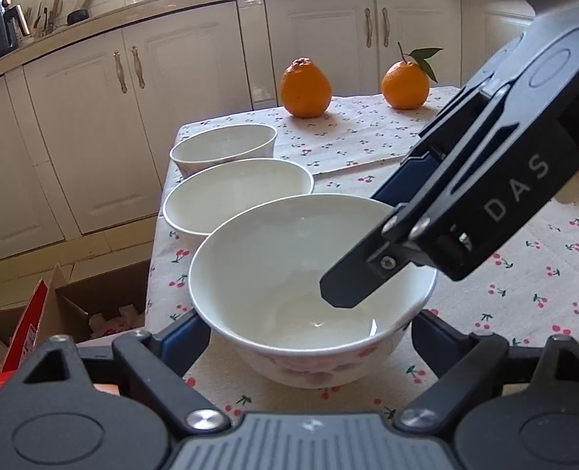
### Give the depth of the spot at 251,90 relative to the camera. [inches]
44.8

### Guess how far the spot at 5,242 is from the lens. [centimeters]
116.9

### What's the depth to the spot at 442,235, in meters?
0.085

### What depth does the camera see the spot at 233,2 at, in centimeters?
95.7

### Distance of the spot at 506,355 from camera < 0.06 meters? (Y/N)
N

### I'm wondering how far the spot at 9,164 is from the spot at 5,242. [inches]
14.0

